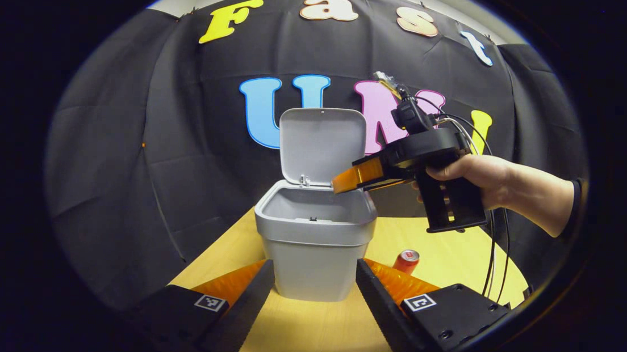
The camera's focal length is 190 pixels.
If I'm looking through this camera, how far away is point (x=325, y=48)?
I'd say 48.9 centimetres.
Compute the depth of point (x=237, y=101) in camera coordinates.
The depth is 59.2 centimetres.
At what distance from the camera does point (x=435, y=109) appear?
It's 52.7 centimetres away.
